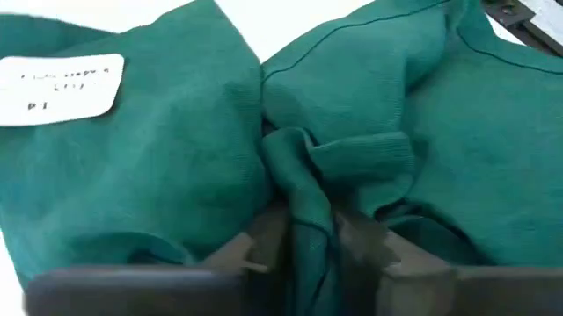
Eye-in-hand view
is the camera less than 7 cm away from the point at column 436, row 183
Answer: nope
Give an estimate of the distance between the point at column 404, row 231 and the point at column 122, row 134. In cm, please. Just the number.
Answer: 10.5
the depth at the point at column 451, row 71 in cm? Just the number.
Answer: 13.5
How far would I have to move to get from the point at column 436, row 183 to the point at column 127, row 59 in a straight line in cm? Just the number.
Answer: 13.4
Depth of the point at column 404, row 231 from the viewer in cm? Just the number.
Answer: 10.1
